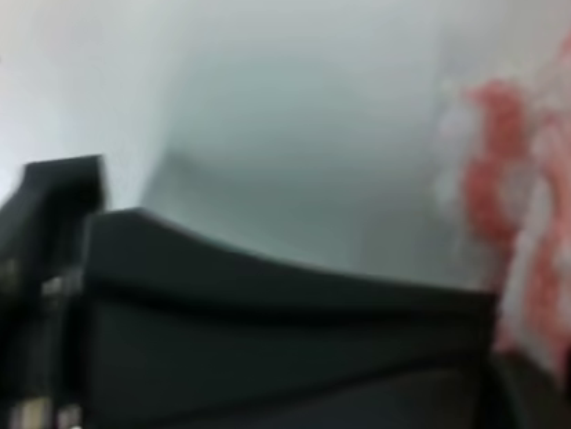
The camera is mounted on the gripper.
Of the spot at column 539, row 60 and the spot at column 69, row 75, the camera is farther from the spot at column 69, row 75.
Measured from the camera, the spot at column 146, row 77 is 19.2 centimeters away.
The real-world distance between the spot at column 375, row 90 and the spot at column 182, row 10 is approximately 5.0 centimeters.
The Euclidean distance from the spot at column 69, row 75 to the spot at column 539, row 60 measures 11.3 centimeters.
